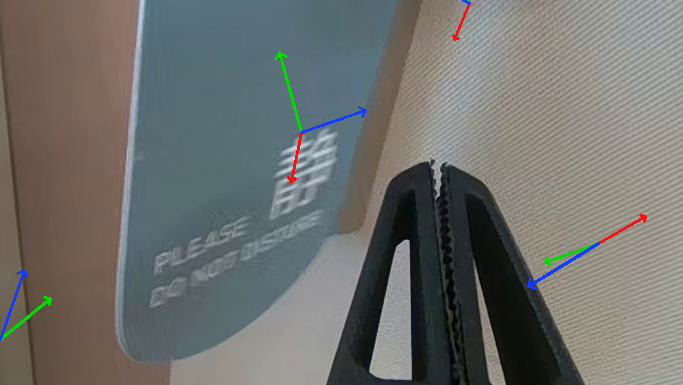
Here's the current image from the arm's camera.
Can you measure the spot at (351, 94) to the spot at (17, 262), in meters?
0.581 meters
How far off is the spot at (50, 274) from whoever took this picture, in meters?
0.632 meters
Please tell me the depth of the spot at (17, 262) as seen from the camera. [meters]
0.665 meters
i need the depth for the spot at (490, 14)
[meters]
0.188 meters
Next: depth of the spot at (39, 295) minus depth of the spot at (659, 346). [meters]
0.489 meters
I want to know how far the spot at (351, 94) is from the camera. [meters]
0.198 meters
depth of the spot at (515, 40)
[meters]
0.186 meters
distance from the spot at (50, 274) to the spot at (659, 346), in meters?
0.583 meters
